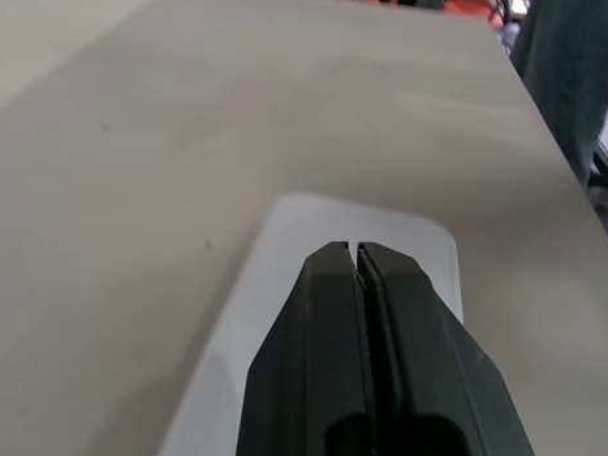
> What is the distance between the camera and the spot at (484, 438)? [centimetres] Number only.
6.0
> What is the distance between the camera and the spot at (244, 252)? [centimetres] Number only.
23.2
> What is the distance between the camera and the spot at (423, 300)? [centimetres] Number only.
7.4
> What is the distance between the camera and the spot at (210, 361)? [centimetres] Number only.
17.9
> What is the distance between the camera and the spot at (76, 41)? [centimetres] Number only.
43.7
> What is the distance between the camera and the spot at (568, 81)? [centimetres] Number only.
100.3
